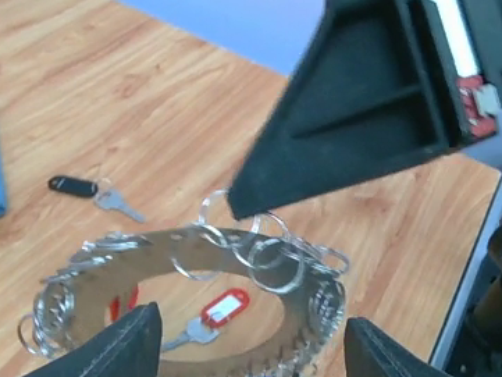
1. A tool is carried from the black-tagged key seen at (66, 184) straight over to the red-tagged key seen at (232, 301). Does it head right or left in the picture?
right
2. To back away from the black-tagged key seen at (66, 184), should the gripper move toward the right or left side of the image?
right
